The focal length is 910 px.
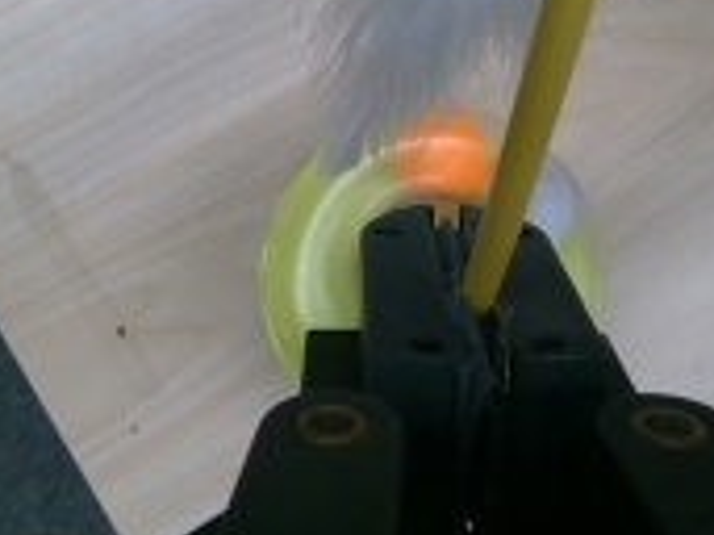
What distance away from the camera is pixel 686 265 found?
291 mm

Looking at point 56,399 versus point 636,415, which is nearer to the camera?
point 636,415

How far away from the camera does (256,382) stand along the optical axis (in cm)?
29.7

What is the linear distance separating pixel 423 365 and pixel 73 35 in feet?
0.79

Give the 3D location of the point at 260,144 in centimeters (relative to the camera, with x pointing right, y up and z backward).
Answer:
(-3.1, 4.0, -29.2)

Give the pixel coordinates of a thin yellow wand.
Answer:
[553, 31]

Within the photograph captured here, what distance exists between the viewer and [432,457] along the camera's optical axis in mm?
87

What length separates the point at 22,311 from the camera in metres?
0.30

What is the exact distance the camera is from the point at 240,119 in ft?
0.96

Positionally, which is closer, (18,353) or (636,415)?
(636,415)

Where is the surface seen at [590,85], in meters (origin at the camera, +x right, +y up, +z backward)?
(0.075, 0.058, -0.288)

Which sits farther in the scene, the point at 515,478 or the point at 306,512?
the point at 515,478

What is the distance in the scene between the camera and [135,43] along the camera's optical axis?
0.953 ft

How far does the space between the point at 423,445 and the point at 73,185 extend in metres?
0.23

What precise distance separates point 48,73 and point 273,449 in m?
0.25

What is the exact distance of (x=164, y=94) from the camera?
0.29 metres

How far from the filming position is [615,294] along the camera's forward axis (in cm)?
29.3

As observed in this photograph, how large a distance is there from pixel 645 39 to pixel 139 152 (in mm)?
166
